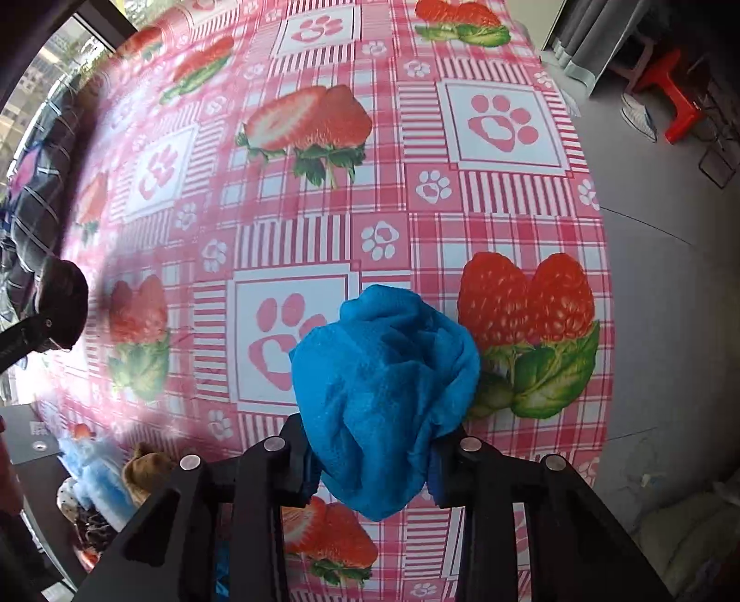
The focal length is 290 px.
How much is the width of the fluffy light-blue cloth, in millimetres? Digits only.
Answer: 49
